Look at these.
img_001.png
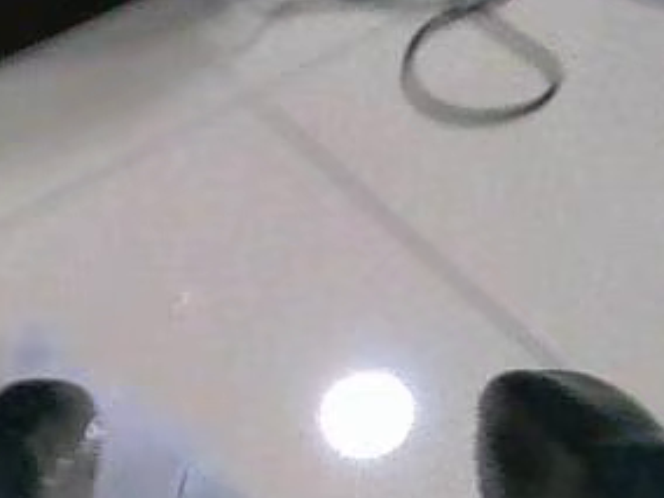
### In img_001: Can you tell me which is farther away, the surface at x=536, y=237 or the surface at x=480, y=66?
The surface at x=480, y=66.

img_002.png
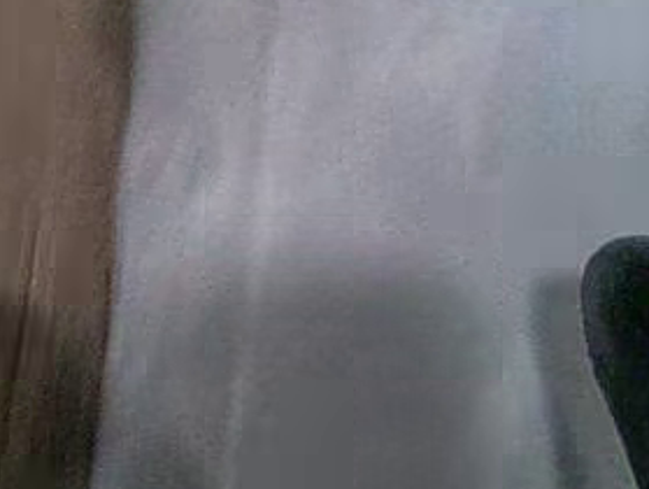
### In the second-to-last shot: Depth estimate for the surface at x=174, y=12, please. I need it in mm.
1029 millimeters.

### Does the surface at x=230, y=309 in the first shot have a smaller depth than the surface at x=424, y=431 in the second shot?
No.

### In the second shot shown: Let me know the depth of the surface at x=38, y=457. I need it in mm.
120 millimeters.

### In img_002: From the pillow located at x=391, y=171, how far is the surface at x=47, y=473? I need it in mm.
60 millimeters.

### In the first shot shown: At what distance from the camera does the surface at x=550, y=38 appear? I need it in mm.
987 millimeters.

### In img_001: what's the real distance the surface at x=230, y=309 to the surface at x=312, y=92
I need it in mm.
263 millimeters.

